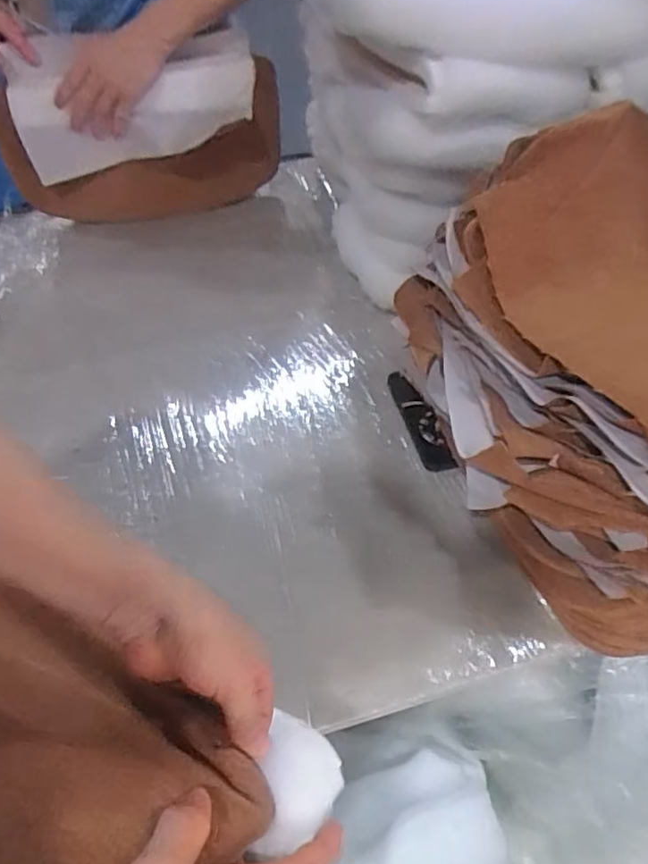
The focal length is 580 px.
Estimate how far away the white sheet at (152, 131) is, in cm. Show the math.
Opposite edges: (11, 119), (252, 59)
Real span: about 38.1 cm
Apparent span = sqrt((252 - 11)^2 + (119 - 59)^2) = 248 px
Depth = focal length * real span / apparent span = 580 * 38.1 / 248 = 89.1 cm
